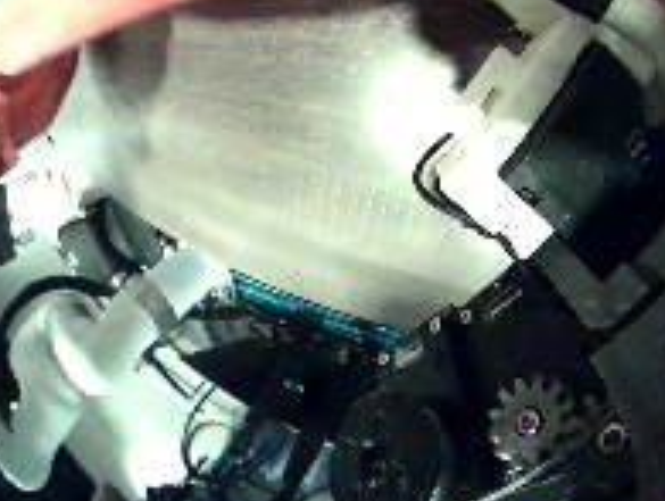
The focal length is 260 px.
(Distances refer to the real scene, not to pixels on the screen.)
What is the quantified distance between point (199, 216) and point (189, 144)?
0.271 ft

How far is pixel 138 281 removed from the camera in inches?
14.80

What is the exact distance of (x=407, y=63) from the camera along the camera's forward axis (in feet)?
0.36

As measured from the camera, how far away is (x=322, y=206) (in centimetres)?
19.0

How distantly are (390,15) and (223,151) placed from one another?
168mm

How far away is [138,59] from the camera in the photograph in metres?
0.18

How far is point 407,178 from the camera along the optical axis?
0.15 m

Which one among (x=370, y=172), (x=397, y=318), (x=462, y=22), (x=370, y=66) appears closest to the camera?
(x=462, y=22)

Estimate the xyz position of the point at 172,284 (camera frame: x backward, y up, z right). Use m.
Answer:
(-0.392, -0.067, -0.260)

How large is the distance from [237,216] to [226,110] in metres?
0.10

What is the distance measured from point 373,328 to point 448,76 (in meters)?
0.36

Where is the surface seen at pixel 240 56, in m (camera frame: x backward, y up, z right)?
(-0.143, 0.133, -0.070)

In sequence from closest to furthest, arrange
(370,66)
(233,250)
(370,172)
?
(370,66), (370,172), (233,250)

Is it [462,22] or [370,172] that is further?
[370,172]

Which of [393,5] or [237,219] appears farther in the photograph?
[237,219]

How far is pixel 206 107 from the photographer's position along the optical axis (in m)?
0.18

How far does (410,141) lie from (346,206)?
6.6cm

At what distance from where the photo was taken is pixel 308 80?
13.6cm

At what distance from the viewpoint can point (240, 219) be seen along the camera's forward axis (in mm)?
239

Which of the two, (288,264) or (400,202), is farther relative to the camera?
(288,264)

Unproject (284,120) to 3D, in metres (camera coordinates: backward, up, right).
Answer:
(-0.160, 0.088, -0.034)

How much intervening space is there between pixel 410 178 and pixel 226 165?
0.15m

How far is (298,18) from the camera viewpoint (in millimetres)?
114
